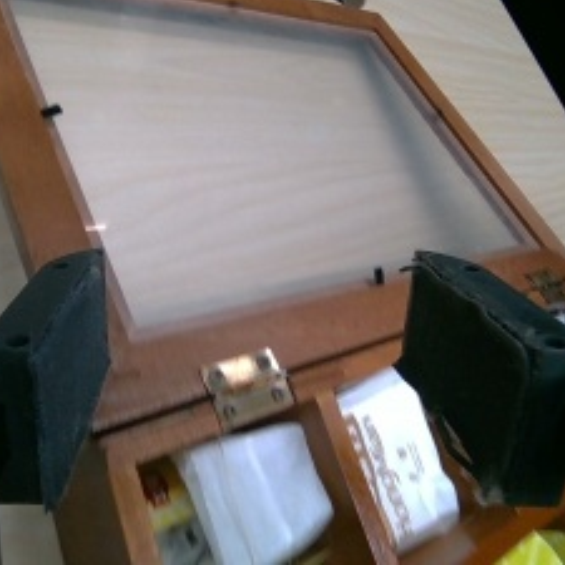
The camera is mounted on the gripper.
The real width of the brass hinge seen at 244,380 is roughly 1.6 cm.
